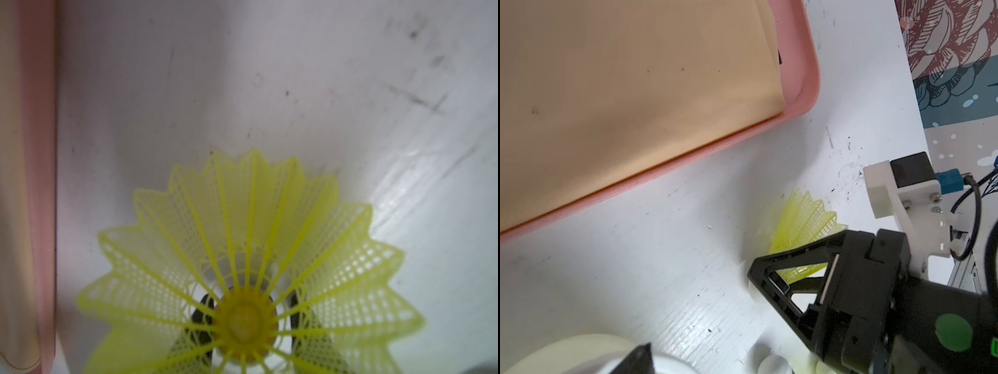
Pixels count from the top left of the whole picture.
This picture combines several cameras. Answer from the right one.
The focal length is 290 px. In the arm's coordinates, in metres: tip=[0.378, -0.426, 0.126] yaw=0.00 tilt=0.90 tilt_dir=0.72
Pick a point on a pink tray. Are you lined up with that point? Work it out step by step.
Pink tray: pixel (799, 72)
Where the gripper would land, going straight down: (655, 293)
Error right in the picture ≈ 0.115 m
Error up in the picture ≈ 0.159 m
Picture right, in the arm's axes = (cos(yaw), sin(yaw)) = (cos(0.00), sin(0.00)) = (1.000, 0.000)
Picture up, in the arm's axes = (-sin(yaw), cos(yaw)) = (0.000, 1.000)
Move = error right × picture right + error up × picture up = 0.115 × (1.000, 0.000) + 0.159 × (0.000, 1.000) = (0.115, 0.159) m
Target = tip + move = (0.378, -0.426) + (0.115, 0.159) = (0.493, -0.267) m
Length of the move = √(0.115² + 0.159²) = 0.196 m
Lined up (within 0.02 m)? 0.196 ≥ 0.02, so no
